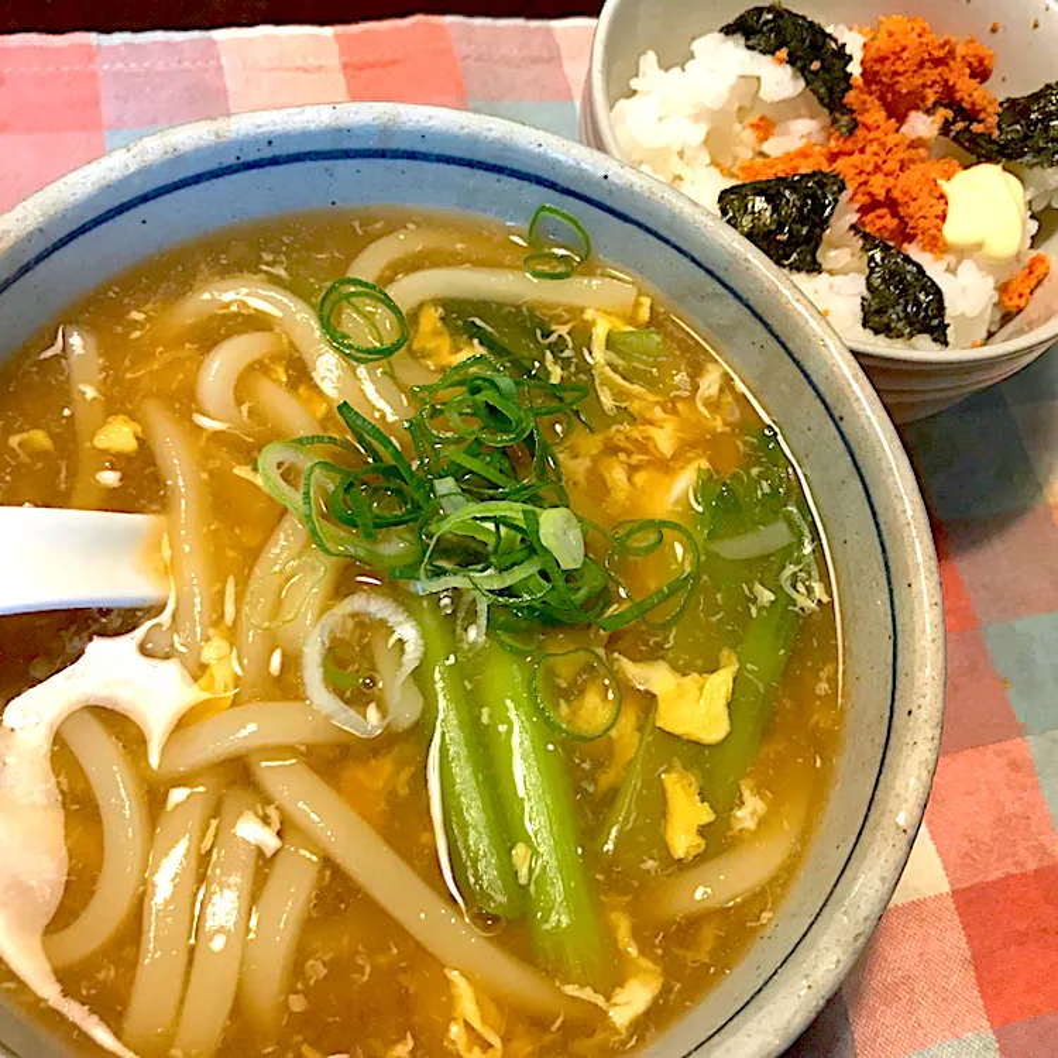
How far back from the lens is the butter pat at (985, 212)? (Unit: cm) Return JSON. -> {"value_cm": 40.1}
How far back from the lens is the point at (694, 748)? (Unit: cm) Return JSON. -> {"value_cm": 30.5}
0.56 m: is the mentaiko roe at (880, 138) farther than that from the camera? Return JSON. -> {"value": false}
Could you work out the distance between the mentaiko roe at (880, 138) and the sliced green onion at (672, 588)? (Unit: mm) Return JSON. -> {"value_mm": 157}
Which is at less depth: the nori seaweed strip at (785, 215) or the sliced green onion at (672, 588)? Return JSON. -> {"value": "sliced green onion"}
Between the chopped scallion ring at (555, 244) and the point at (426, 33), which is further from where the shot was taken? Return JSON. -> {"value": "point at (426, 33)"}
